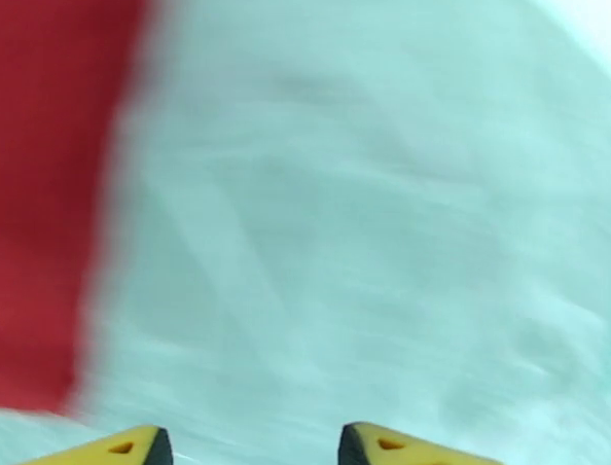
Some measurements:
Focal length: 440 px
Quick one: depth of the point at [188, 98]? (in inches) Around 6.8in
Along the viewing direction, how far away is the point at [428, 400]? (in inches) Around 9.2in
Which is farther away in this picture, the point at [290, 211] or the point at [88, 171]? The point at [290, 211]
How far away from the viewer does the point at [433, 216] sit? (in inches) Around 9.0in
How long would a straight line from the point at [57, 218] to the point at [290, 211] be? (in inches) Around 4.0in
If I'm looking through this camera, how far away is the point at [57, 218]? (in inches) Around 5.9in
